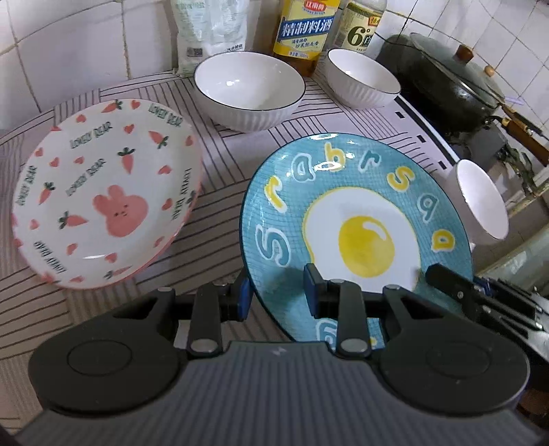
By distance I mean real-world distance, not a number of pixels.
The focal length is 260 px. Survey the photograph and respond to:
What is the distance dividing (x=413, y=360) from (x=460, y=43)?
1.108 m

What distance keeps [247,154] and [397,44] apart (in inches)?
22.10

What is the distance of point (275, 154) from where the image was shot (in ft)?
0.610

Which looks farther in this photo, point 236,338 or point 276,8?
point 276,8

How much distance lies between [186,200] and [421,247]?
0.201 metres

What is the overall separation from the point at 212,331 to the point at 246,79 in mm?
293

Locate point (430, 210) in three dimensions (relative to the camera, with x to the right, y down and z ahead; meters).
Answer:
(0.139, -0.001, 0.203)

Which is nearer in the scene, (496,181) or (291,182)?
(291,182)

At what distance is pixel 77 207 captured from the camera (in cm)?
18.9

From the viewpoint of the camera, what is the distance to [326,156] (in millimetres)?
213

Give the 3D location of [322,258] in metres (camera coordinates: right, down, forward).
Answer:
(0.032, 0.034, 0.177)

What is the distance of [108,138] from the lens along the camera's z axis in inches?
8.94

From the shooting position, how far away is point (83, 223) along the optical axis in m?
0.183

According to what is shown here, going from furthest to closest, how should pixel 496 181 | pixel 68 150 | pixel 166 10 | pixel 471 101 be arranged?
1. pixel 496 181
2. pixel 471 101
3. pixel 166 10
4. pixel 68 150

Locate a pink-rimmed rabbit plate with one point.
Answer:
[103,192]

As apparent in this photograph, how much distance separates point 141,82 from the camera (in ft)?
0.959

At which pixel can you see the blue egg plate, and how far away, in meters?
[357,219], 0.201 meters

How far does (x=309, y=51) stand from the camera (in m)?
0.330

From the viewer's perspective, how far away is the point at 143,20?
0.231 metres
